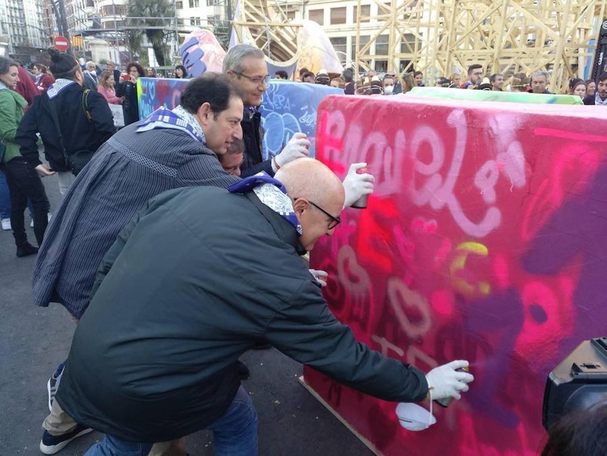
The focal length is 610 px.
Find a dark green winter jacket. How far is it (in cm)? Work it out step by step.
Location: (205, 320)
Edge pixels: (75, 338), (421, 372)
Apparent span = √((421 − 75)² + (372 − 338)²) = 348 px
True span ≈ 89.7 cm
Depth = focal length × true span / apparent span = 610 × 89.7 / 348 = 157.2 cm
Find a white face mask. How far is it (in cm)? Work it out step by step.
Location: (415, 416)
Edge pixels: (396, 412), (436, 420)
Apparent span = √((436 − 396)² + (420 − 412)²) = 41 px
True span ≈ 12.0 cm
Depth = focal length × true span / apparent span = 610 × 12.0 / 41 = 178.5 cm
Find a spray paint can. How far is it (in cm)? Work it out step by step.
Location: (362, 198)
Edge pixels: (360, 209), (363, 167)
Apparent span = √((363 − 360)² + (209 − 167)²) = 42 px
True span ≈ 13.2 cm
Depth = focal length × true span / apparent span = 610 × 13.2 / 42 = 191.7 cm
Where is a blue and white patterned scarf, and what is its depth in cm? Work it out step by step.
Location: (269, 195)
Edge pixels: (245, 178), (301, 225)
Apparent span = √((301 − 245)² + (225 − 178)²) = 73 px
True span ≈ 19.8 cm
Depth = focal length × true span / apparent span = 610 × 19.8 / 73 = 165.5 cm
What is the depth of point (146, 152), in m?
1.948
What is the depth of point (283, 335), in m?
1.559
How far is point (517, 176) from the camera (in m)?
1.622
